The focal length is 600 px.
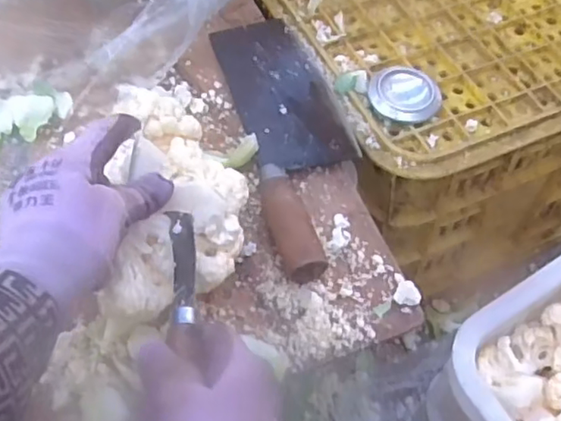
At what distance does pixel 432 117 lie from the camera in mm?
537

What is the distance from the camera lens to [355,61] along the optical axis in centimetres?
58.1

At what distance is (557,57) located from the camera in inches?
23.27

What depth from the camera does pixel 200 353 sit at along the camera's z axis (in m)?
0.324

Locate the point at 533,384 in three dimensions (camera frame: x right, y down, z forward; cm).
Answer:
(17.8, 12.2, 42.8)

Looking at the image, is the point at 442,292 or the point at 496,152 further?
the point at 442,292

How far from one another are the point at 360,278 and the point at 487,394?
11.5cm

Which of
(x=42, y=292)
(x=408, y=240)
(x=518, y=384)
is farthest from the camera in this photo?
(x=408, y=240)

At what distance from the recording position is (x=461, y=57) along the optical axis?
0.589m

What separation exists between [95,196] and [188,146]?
11.0 centimetres

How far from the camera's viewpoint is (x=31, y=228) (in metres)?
0.304

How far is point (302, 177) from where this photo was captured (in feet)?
1.632

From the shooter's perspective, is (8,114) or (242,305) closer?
(242,305)

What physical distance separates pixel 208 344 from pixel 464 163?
0.294 meters

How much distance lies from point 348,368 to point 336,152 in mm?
314

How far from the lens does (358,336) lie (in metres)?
0.425

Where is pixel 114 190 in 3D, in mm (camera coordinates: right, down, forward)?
(-93, -11, 335)

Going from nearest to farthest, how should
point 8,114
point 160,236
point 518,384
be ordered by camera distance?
1. point 160,236
2. point 518,384
3. point 8,114

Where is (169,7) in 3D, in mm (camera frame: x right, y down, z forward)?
(-90, -164, 483)

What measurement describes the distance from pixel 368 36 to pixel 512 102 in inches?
6.07

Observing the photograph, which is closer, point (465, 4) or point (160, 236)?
point (160, 236)

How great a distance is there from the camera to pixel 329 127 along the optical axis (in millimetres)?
513

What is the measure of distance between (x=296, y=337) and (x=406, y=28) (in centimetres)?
35.3
